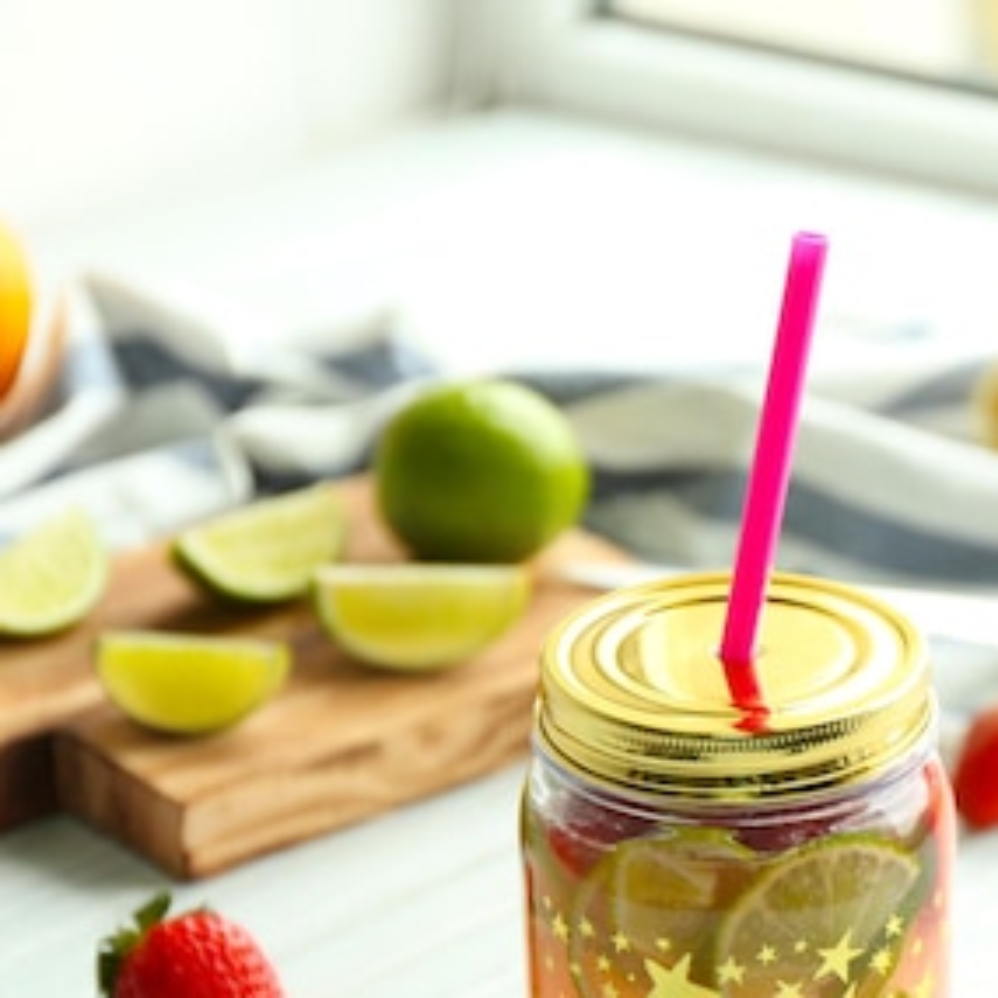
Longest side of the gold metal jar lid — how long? 0.069 metres
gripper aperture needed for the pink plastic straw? 0.006 metres
